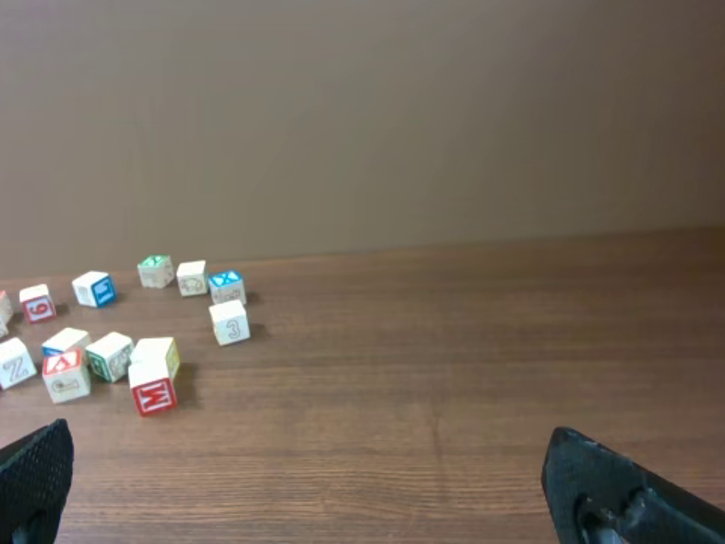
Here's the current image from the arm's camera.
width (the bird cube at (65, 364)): 1.3 inches
